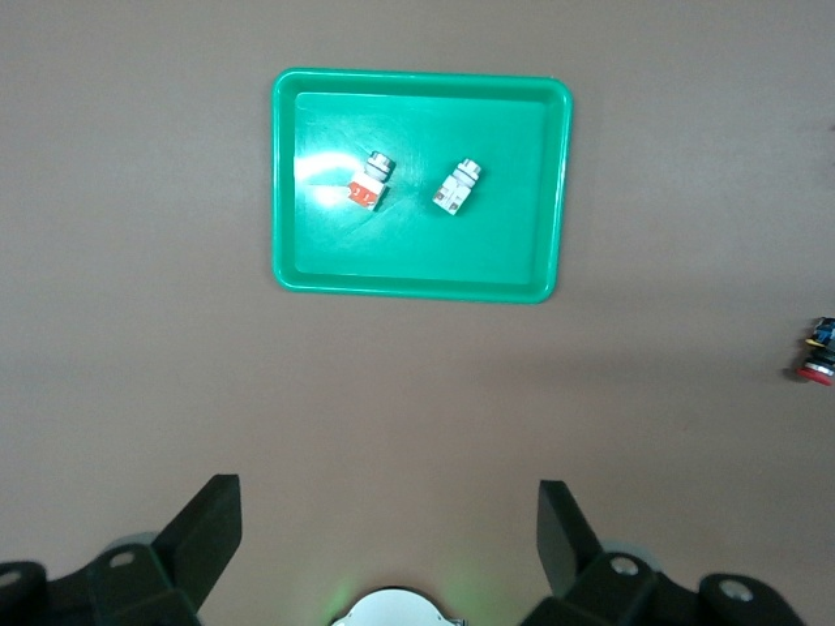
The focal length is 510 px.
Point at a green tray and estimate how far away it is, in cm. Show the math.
Pixel: (491, 253)
Opposite edges: (275, 180), (563, 191)
Apparent span = √((563 - 275)² + (191 - 180)²) = 288 px
True span ≈ 33.4 cm
Depth = focal length · true span / apparent span = 510 · 33.4 / 288 = 59.1 cm
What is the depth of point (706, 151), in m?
0.587
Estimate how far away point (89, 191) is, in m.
0.617
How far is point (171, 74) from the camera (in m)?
0.589
